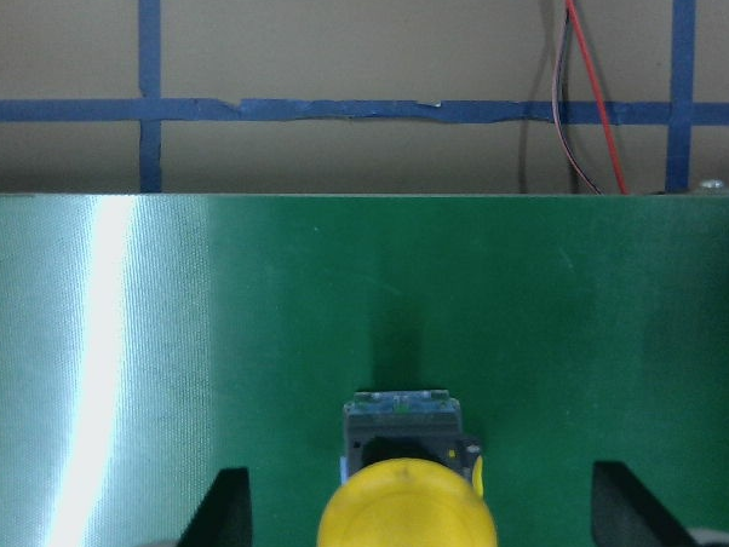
Check which of the spot at pixel [362, 447] and the spot at pixel [567, 107] is farther from the camera.
Answer:
The spot at pixel [567, 107].
Using depth, how far is the yellow-capped push button near [408, 513] from the spot at pixel [349, 456]? No need to be exact. Say it as you would aloud.
Answer:
Thirty-six millimetres.
Work out how far the yellow-capped push button near [408, 513] is from the camera's viewpoint. No need to be exact. Say it as you would aloud.
Answer:
One hundred thirty-seven millimetres.
Do you think the spot at pixel [42, 184] or the spot at pixel [349, 456] is closer to the camera?
Answer:
The spot at pixel [349, 456].
Report the depth value at the spot at pixel [70, 376]. No need to be exact. Say it as you would aloud.
Answer:
One hundred ninety-six millimetres.
Give me the depth of the spot at pixel [356, 381]. No need to be exact. Say it as you would aloud.
Answer:
One hundred eighty-nine millimetres.
